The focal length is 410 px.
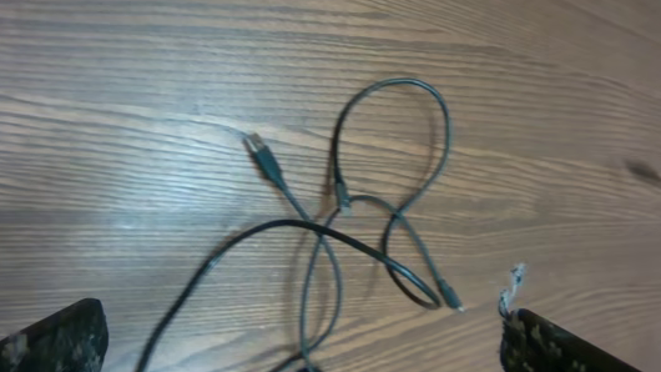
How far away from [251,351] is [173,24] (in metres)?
0.26

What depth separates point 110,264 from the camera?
268 millimetres

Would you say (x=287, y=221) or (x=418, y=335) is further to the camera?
(x=418, y=335)

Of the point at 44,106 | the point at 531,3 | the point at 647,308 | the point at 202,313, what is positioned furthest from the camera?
the point at 647,308

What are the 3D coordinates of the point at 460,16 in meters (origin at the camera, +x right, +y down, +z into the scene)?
(0.140, -0.182, 0.439)

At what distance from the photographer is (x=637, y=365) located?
58.9cm

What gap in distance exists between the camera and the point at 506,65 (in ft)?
1.55

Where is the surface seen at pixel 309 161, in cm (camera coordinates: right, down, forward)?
(-1.8, -2.1, 34.4)

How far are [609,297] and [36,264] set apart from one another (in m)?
0.65

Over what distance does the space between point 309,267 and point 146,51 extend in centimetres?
20.9

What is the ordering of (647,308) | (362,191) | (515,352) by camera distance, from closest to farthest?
(515,352) < (362,191) < (647,308)

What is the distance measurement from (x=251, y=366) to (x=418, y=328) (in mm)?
169

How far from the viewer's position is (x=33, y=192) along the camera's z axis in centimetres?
24.7

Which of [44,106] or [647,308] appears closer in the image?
[44,106]

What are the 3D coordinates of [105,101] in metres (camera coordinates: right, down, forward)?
(-0.154, -0.058, 0.268)

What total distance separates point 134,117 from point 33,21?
84 millimetres

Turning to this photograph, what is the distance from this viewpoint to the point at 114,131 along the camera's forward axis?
0.27 meters

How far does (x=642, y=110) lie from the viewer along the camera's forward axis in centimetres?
62.0

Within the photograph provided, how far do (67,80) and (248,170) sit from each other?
0.14 m

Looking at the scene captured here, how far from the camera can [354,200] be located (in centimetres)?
36.4

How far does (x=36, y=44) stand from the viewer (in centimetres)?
24.9

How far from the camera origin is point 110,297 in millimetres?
267

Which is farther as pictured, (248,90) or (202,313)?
(248,90)
